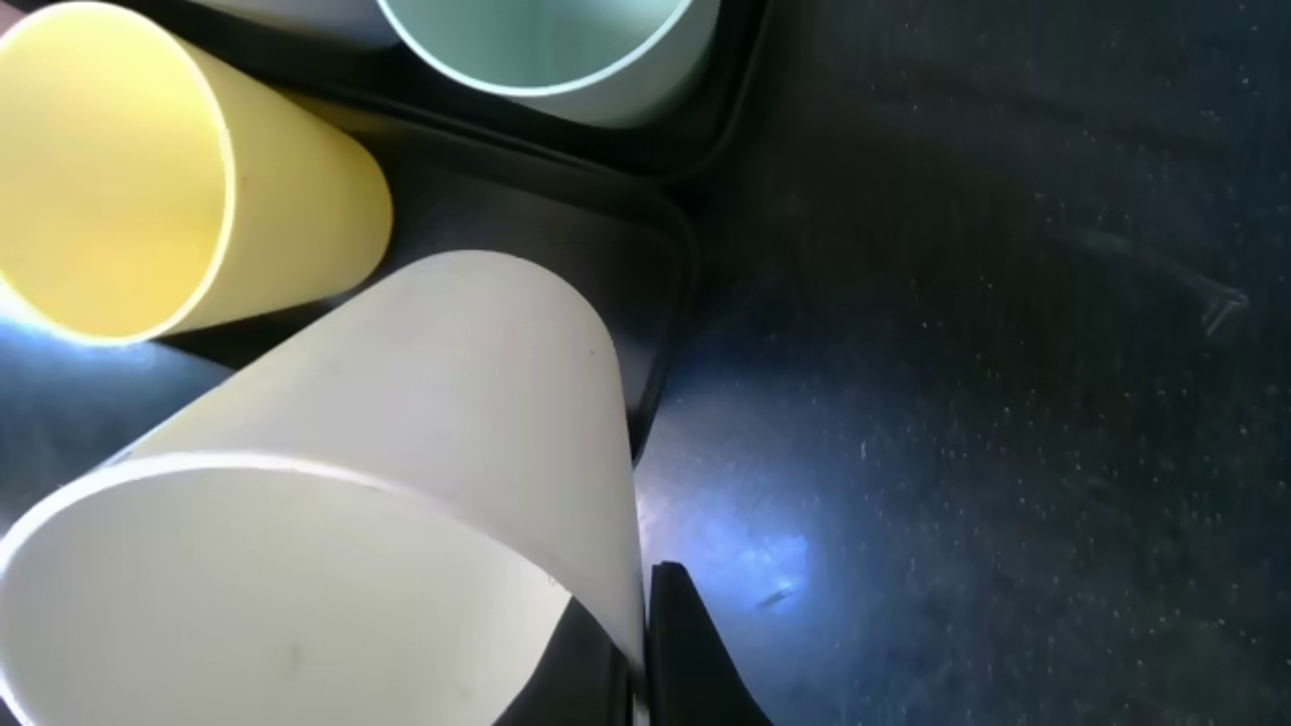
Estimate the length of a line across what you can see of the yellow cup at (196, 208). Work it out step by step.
Physical size: about 5.9 cm
Endpoints: (196, 49), (196, 327)
Apparent size = 327 - 49 = 278 px
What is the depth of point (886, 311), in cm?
20.1
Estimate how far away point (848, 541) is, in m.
0.21
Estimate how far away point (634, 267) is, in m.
0.21
